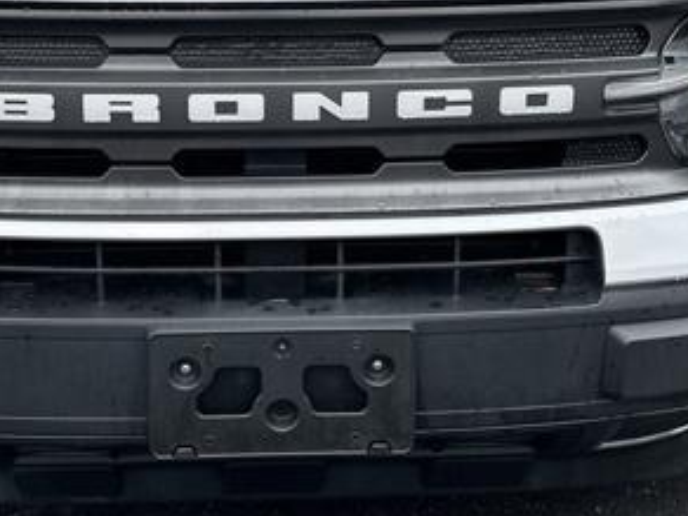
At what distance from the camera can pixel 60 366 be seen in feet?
5.16

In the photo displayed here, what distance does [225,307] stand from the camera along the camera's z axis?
160 centimetres

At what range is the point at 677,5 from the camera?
1638 millimetres

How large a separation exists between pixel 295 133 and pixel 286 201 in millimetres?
103

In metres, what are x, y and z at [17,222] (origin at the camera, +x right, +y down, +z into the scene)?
(-0.48, -0.05, 1.56)

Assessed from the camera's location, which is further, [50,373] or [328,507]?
[328,507]

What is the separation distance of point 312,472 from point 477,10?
0.78 meters

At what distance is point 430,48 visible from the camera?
62.5 inches

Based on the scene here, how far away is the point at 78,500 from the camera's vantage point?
182 centimetres

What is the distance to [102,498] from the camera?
181cm

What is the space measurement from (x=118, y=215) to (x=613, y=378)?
2.54 feet

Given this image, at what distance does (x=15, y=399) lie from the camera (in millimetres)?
1589

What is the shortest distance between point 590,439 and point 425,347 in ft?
1.15

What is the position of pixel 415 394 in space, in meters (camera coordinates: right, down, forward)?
(0.10, 0.20, 1.63)

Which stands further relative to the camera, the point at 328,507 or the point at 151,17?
the point at 328,507

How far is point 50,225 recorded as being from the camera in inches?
61.4

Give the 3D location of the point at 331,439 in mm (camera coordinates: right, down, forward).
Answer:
(-21, 264, 1631)

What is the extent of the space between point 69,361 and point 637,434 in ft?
3.00

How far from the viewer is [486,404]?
5.45ft

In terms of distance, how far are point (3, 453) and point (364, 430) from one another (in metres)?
0.56

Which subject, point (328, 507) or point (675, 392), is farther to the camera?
point (328, 507)
